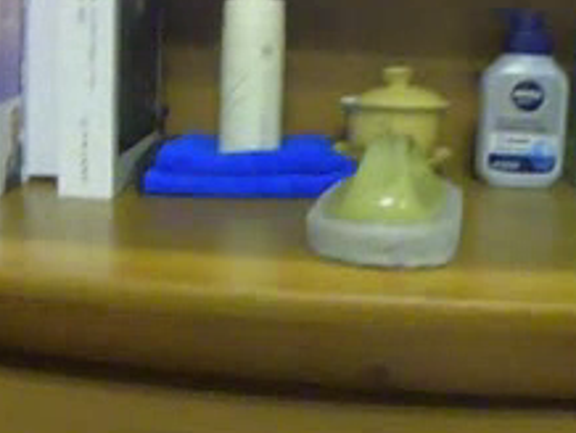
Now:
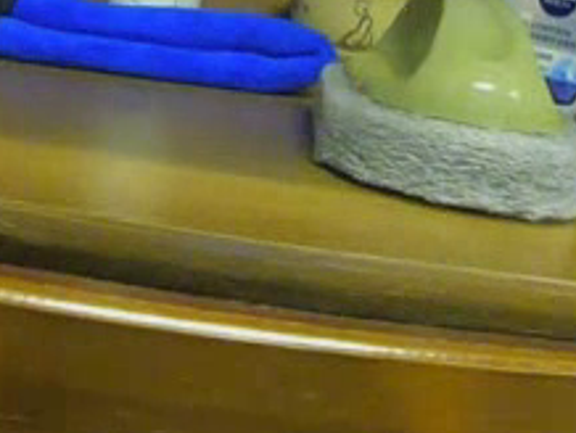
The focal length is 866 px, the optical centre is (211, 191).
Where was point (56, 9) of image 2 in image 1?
[181, 160]
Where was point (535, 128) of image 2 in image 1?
[403, 221]
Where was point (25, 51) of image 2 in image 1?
[164, 189]
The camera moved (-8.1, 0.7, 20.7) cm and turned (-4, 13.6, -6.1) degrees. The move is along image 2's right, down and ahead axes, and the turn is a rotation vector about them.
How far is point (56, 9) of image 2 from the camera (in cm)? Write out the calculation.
Same point in image 1: (181, 160)
Lens distortion: too large to triangulate
Estimated depth ≈ 31.4 cm
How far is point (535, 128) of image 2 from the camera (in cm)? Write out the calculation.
Same point in image 1: (403, 221)
Lens distortion: too large to triangulate
Estimated depth ≈ 19.7 cm
